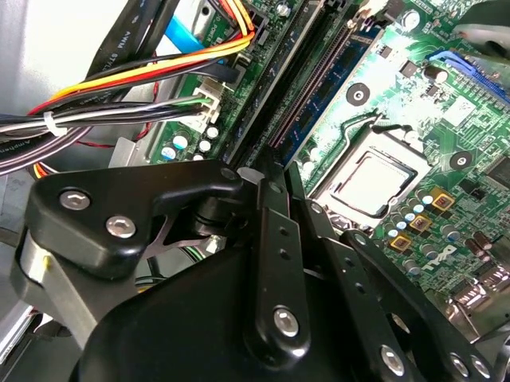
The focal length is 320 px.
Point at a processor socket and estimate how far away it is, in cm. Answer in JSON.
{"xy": [369, 181], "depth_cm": 18.1}
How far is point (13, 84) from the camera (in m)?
0.178
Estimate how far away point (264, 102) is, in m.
0.145
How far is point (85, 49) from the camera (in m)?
0.167
